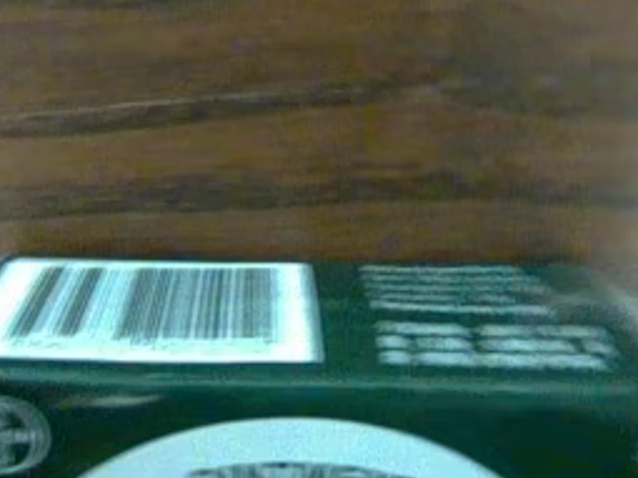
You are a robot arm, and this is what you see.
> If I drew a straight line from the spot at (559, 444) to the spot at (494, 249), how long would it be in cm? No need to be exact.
3
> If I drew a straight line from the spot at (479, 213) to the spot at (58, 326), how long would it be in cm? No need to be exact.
5
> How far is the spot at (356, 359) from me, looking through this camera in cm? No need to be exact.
7
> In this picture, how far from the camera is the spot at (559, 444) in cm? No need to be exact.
7
